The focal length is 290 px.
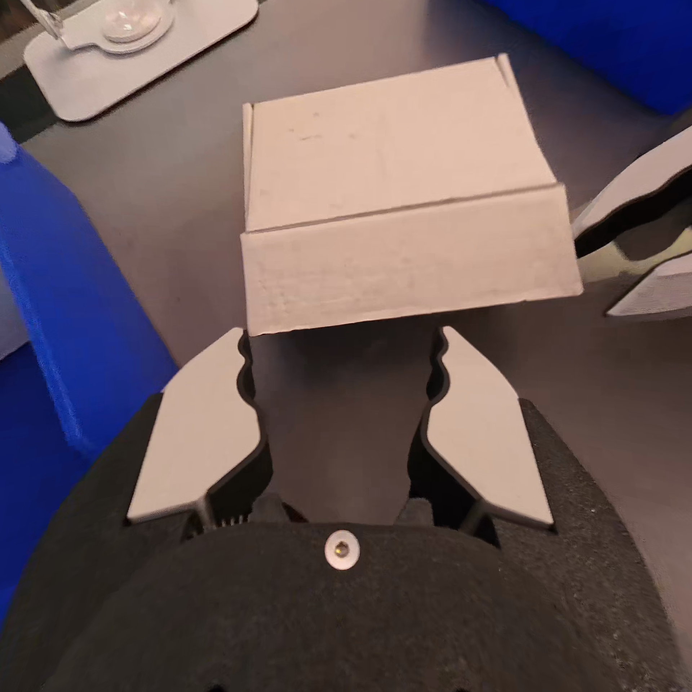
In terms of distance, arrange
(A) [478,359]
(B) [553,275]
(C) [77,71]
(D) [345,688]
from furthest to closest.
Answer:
(C) [77,71], (B) [553,275], (A) [478,359], (D) [345,688]

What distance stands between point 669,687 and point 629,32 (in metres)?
0.338

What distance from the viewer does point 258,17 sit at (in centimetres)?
29.2

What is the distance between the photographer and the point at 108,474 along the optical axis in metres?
0.064

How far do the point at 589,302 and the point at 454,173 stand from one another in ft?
0.388

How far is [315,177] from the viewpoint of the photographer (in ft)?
0.492

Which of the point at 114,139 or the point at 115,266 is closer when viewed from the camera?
the point at 115,266

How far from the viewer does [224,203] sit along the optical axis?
0.231m

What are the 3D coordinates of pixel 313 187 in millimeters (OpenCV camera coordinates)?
(-17, -81, 148)

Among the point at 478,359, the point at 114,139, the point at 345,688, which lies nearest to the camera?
the point at 345,688

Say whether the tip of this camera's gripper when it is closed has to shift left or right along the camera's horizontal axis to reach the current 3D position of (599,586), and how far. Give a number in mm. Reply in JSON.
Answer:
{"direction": "right", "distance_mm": 44}

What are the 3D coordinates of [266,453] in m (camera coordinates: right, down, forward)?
(-0.020, 0.027, 0.073)

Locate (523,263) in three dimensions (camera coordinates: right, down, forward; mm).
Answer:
(79, -37, 129)

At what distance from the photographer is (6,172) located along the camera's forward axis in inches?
6.08

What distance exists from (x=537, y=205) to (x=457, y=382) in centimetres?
9.7

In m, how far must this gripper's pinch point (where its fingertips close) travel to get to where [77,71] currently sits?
0.407

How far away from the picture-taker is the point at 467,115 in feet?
0.499

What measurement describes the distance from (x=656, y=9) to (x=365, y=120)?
0.667ft

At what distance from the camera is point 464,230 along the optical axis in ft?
0.432

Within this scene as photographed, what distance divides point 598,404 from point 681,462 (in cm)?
4.4

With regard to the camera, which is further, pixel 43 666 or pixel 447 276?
pixel 447 276

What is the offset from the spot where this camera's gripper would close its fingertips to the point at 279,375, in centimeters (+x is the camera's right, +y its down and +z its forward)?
(-4.1, 2.7, 4.2)

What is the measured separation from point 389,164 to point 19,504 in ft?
0.974

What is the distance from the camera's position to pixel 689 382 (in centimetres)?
15.9

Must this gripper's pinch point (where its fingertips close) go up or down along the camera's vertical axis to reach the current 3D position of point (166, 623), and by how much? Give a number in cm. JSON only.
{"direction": "down", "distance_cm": 4.8}

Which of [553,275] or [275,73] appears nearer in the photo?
[553,275]

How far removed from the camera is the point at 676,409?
0.512 ft
